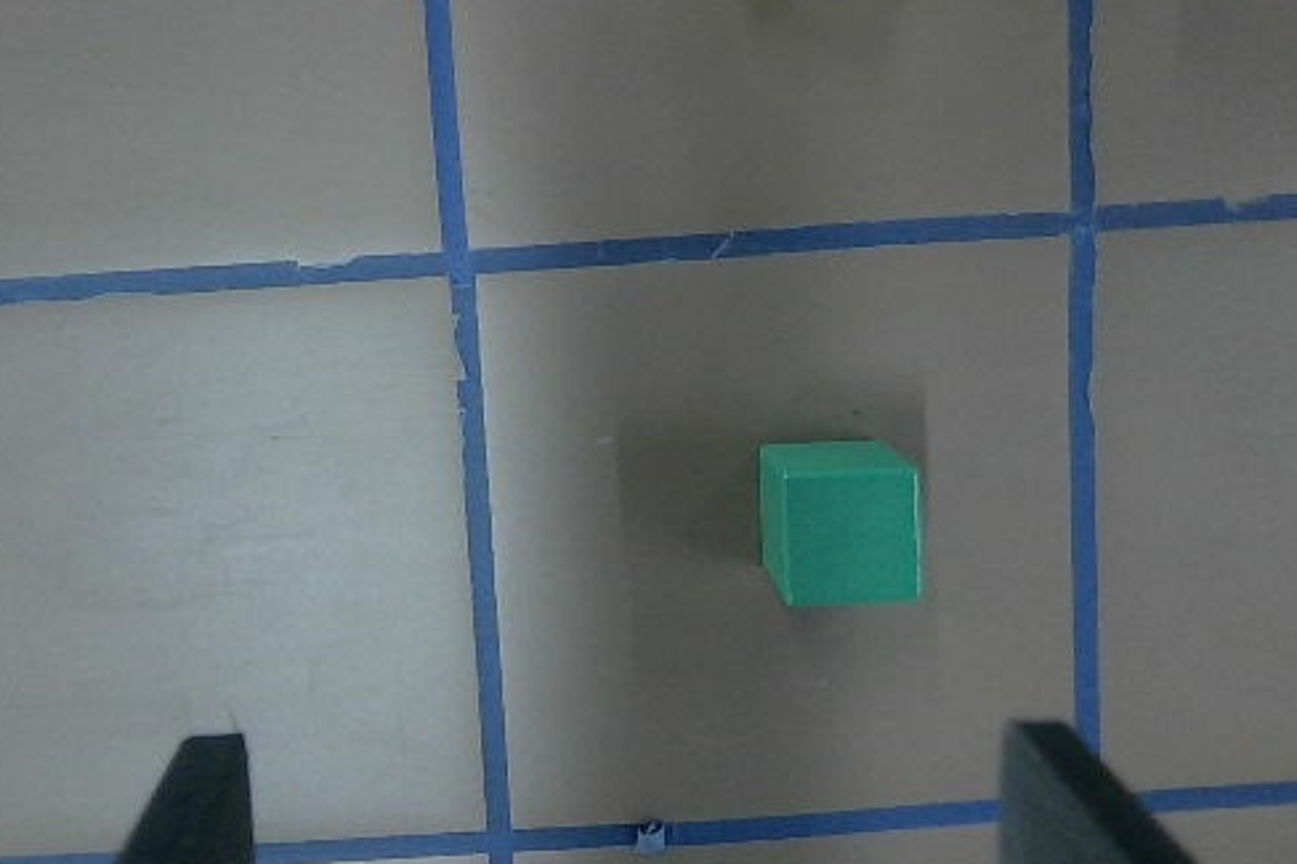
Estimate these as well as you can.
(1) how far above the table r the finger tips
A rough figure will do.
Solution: 0.33 m
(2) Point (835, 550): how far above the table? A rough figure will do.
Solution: 0.05 m
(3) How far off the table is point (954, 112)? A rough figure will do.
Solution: 0.00 m
